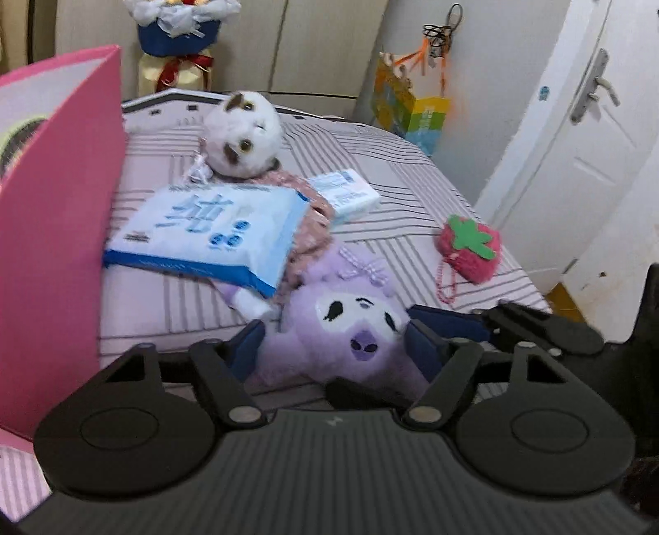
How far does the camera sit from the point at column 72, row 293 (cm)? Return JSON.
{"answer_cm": 10.6}
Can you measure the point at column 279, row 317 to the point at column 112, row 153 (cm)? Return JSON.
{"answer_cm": 19.4}
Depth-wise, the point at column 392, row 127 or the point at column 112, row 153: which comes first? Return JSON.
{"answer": "point at column 112, row 153"}
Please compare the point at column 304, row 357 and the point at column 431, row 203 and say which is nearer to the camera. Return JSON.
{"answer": "point at column 304, row 357"}
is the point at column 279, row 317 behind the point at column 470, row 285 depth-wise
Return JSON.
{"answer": false}
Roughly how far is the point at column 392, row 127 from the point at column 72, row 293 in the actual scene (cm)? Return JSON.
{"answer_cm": 79.7}
